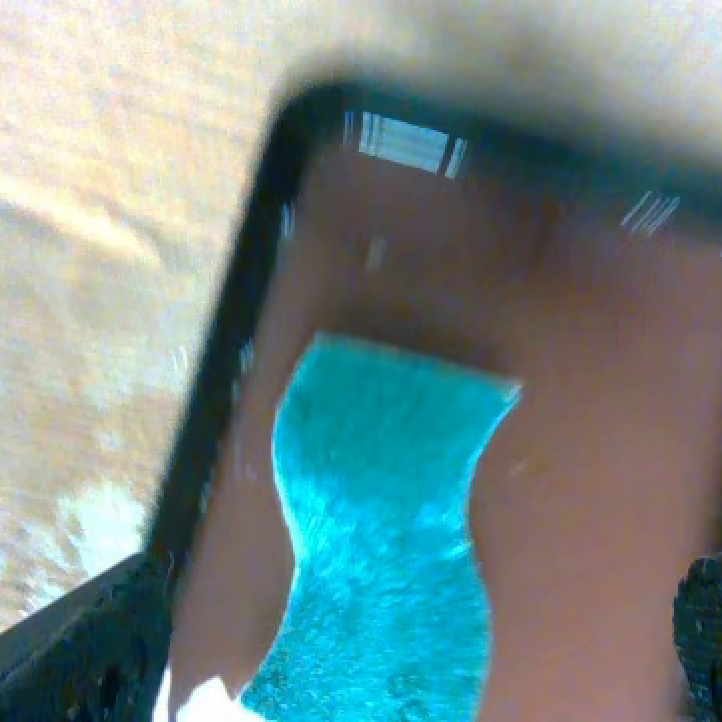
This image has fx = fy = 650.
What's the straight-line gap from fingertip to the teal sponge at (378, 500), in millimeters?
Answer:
112
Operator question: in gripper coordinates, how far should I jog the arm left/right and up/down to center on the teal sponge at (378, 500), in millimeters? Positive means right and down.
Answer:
[-14, 58]
